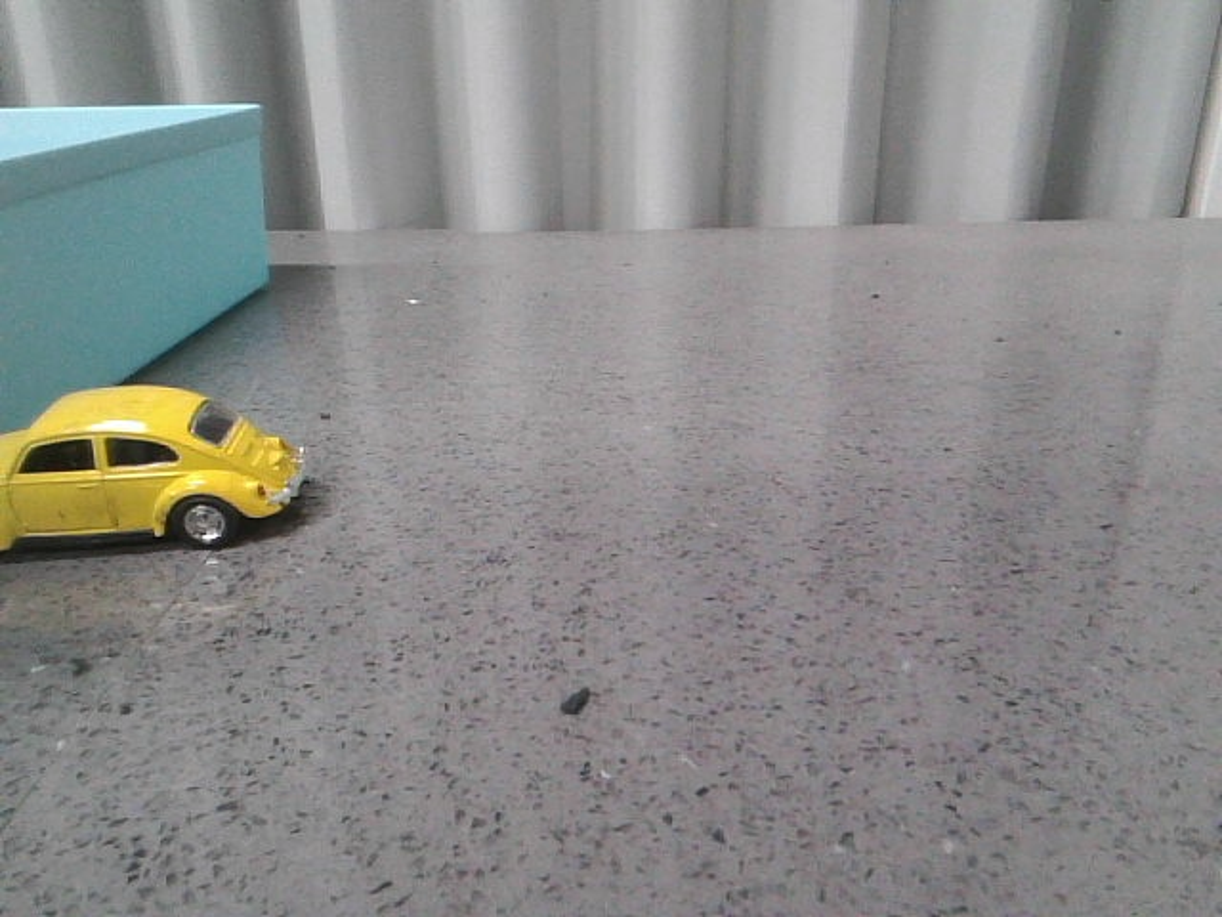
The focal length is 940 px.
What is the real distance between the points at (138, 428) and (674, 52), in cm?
52.7
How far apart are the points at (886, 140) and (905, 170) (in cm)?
3.1
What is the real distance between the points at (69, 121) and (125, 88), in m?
0.227
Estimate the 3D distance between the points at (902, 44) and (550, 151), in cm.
29.3
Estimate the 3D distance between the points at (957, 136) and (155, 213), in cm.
57.6
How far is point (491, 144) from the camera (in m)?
0.697
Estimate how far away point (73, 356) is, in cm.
36.6
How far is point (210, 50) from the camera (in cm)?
68.7
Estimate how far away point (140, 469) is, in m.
0.269
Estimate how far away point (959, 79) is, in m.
0.712
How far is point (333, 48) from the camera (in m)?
0.682
